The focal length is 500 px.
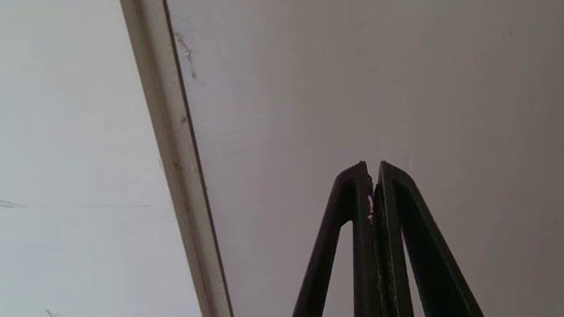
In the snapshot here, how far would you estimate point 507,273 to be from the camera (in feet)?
2.19

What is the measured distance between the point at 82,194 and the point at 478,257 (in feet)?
1.73

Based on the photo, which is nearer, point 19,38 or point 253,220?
point 19,38

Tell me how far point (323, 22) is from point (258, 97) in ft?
0.38

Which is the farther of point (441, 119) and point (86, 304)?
point (86, 304)

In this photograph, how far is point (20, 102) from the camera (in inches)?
23.96

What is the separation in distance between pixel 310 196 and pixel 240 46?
0.21 metres

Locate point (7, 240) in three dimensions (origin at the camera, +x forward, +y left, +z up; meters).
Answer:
(0.724, 0.376, -0.115)

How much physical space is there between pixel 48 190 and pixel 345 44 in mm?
418

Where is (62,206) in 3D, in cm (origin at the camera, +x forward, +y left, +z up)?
(67.8, 28.2, -6.4)

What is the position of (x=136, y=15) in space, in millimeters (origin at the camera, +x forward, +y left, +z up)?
(558, 150, 149)

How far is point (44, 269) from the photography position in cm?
74.2

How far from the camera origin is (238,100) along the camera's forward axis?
599 millimetres

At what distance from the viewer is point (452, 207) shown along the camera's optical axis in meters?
0.63

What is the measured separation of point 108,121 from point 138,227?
15.3 centimetres

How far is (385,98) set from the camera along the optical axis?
1.870 feet

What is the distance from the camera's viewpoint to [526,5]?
50.0 cm

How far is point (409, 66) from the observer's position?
549mm

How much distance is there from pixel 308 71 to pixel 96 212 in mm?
334

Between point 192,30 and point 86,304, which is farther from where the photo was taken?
point 86,304

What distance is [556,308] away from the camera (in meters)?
0.69
